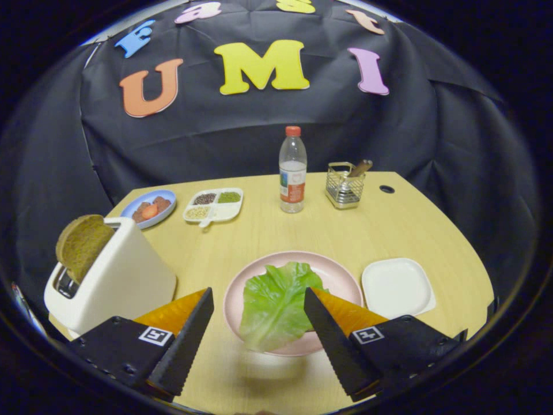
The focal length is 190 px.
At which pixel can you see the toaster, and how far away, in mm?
(121, 282), 138 mm

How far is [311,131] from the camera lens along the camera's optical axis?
2.314 feet

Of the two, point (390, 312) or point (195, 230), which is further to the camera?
point (195, 230)

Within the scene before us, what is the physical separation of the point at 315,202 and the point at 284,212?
103 mm

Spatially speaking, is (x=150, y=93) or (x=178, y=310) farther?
(x=150, y=93)

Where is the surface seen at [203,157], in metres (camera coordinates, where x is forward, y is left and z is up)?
(0.708, 0.301, 0.244)

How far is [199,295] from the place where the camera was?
11.4 cm

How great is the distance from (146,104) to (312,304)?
35.39 inches

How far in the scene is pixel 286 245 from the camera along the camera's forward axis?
37.1 centimetres

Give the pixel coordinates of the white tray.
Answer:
[397,287]

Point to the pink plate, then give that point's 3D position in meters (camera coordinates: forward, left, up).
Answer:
(340, 275), at (0.276, -0.108, -0.128)

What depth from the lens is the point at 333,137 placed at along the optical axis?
72.7 cm

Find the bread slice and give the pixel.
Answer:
[81, 245]

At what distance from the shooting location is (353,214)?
0.456 metres

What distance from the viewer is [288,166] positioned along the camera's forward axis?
398mm

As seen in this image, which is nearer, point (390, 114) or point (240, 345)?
point (240, 345)

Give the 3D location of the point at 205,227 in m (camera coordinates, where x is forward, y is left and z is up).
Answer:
(0.422, 0.171, -0.056)

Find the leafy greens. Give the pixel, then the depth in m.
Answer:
(276, 302), 0.231 m

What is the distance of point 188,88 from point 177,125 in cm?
19.0

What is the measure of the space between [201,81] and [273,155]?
19.05 inches

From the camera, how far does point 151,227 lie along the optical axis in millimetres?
419

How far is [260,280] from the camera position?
0.270m
